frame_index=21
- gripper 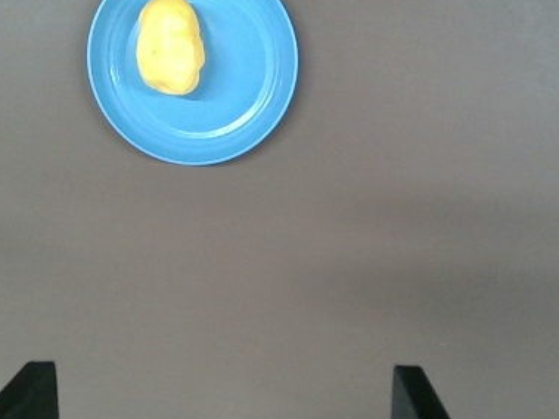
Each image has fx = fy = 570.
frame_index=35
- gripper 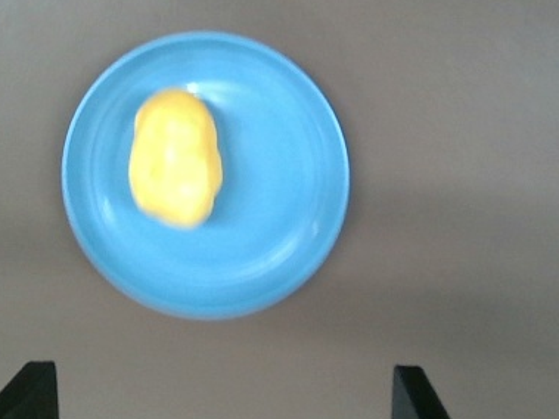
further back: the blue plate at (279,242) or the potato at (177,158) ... the blue plate
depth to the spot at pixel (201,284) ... 424 millimetres
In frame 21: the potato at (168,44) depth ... 499 millimetres
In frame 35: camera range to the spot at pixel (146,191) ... 369 millimetres
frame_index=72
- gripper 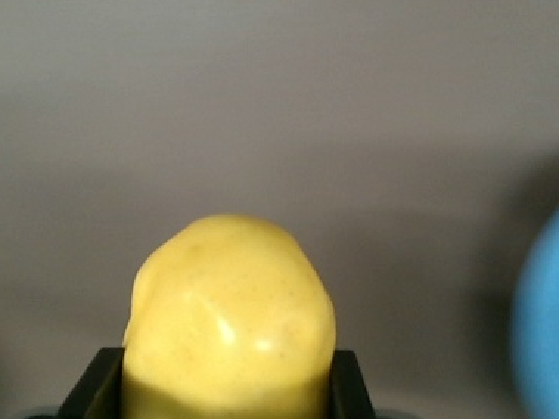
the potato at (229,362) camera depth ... 138 millimetres
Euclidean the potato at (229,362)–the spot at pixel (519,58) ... 204 millimetres
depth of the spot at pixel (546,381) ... 276 millimetres
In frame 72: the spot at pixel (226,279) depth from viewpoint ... 142 millimetres
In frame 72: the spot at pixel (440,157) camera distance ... 276 millimetres
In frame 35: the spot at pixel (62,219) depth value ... 421 millimetres
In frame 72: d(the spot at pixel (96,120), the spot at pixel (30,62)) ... 47 millimetres
